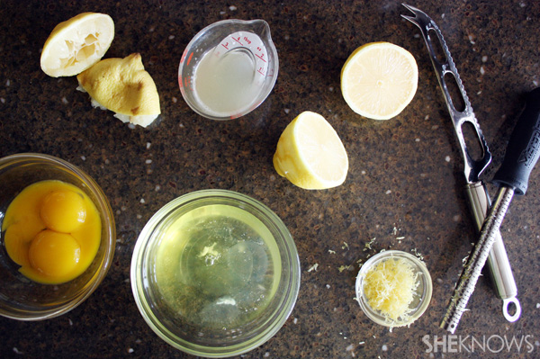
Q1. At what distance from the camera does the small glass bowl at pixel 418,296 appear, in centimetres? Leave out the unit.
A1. 42.0

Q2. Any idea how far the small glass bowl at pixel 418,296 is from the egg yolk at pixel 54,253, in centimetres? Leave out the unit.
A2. 27.5

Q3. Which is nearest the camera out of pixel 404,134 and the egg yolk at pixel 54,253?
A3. egg yolk at pixel 54,253

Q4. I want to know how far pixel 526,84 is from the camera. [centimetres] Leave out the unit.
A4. 43.7

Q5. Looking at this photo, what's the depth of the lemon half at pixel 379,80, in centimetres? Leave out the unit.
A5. 40.3

